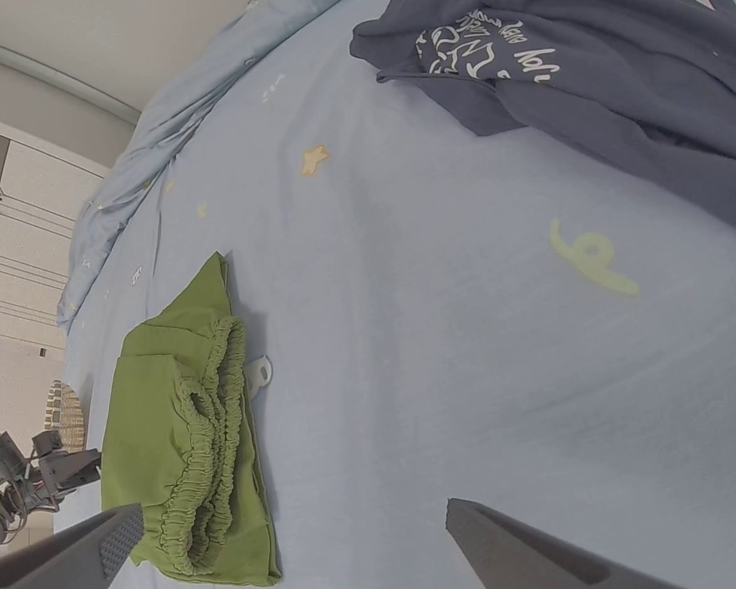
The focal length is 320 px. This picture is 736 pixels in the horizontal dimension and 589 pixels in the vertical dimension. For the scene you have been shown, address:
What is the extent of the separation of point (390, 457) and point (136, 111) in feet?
6.24

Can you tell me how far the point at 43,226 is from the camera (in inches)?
40.12

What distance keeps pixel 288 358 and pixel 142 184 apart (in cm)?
72.7

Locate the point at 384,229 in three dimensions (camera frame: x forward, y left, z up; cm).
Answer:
(22.6, -1.2, 4.4)

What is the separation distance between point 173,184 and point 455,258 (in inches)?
23.17

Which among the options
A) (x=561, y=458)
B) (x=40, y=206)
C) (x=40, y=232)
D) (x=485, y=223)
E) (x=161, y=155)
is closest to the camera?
(x=561, y=458)

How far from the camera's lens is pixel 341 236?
9.66 inches

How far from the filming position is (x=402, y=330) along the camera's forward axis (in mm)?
192

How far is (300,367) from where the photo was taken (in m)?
0.22

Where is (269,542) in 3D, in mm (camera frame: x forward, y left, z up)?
(174, 60, -168)

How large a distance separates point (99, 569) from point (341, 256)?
0.22 metres

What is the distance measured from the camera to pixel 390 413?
17.5cm

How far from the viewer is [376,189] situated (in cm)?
24.3

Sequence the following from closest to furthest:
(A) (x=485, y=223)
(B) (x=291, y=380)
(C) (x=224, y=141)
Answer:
(A) (x=485, y=223), (B) (x=291, y=380), (C) (x=224, y=141)

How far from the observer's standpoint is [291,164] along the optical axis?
321mm

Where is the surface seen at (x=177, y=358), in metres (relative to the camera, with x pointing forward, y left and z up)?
(0.255, 0.170, -0.054)

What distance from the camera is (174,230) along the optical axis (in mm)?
461

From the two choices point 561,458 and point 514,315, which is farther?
point 514,315

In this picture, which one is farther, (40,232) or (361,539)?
(40,232)

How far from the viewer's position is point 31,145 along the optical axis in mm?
778

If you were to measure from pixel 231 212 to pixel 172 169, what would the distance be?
37.9 centimetres

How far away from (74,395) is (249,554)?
0.64m

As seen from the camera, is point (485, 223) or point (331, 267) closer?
point (485, 223)
